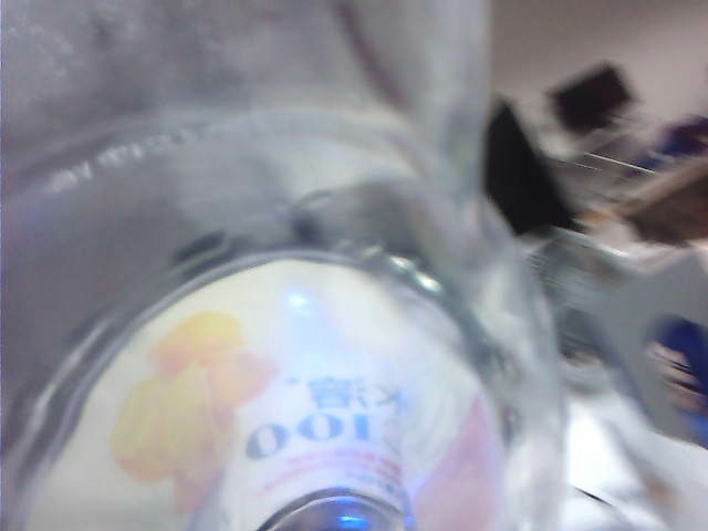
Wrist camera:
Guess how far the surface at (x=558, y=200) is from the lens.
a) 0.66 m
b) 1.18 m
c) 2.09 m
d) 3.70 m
b
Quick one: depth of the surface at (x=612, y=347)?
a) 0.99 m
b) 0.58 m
b
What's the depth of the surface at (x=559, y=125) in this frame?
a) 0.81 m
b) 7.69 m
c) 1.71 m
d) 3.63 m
d
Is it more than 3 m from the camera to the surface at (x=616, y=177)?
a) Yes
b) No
a
